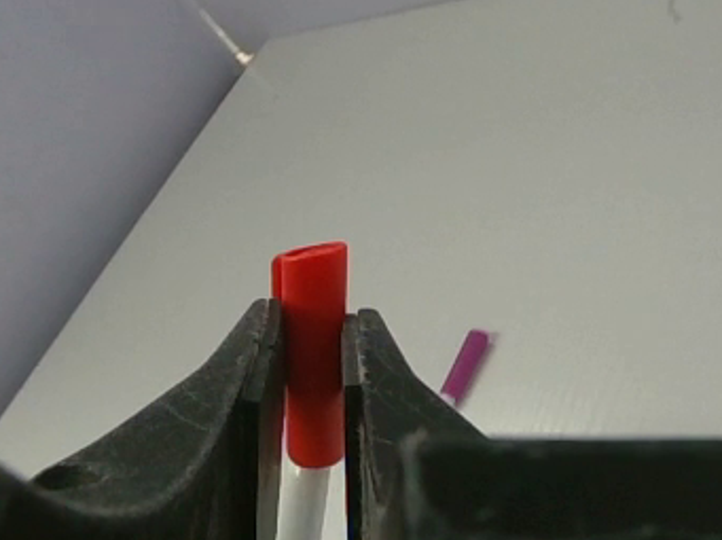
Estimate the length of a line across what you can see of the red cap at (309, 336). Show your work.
True size ≈ 4.1 cm
Edge pixels: (309, 246), (309, 466)
Apparent size = 466 - 246 = 220 px
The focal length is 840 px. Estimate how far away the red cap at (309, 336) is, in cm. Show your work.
Depth = focal length · true size / apparent size = 840 · 4.1 / 220 = 15.7 cm
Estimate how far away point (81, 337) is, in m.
0.730
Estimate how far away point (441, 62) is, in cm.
68.3
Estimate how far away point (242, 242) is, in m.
0.682
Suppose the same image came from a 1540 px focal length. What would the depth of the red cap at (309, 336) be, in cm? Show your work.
Depth = focal length · true size / apparent size = 1540 · 4.1 / 220 = 28.7 cm
